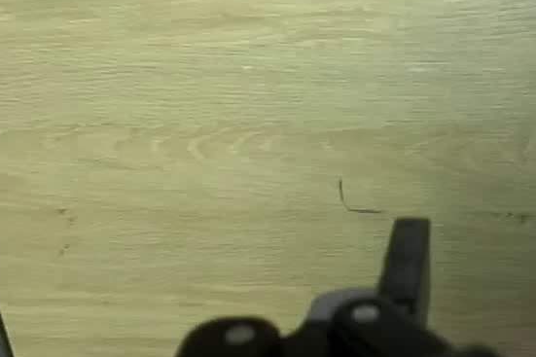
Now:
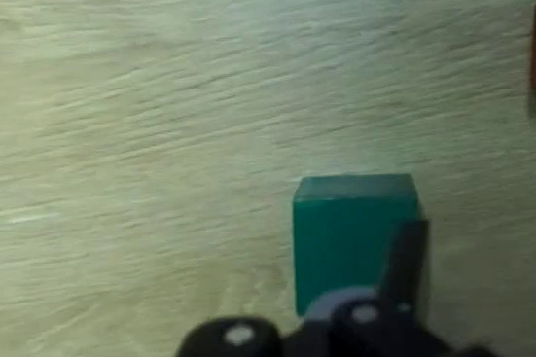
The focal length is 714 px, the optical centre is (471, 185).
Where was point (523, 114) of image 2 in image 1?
out of view
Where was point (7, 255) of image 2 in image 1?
[403, 91]
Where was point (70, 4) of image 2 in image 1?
out of view
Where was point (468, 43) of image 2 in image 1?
out of view
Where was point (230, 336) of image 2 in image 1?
on the gripper
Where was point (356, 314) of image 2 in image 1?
on the gripper
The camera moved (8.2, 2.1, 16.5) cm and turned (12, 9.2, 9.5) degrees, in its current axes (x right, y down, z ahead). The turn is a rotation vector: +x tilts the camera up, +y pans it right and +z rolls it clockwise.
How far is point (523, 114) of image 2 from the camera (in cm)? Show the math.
In image 1: out of view, so can't triangulate
Depth ≈ 34.7 cm
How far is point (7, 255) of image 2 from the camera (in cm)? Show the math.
In image 1: (403, 91)
Lens distortion: small
Without the rotation = (403, 91) rotated by (-12, -9.2, -9.5) degrees = (283, 263)
Disparity in x = 283 - 7 = 276 px
Pixels from centre = 283 - 471 = -188 px
Depth = (focal length · move right - pixels from centre · move ahead) / disparity = (714 · 8.2 - (-188) · 16.5) / 276 = (5854.8 - (-3102)) / 276 = 8956.8 / 276 = 32.5 cm
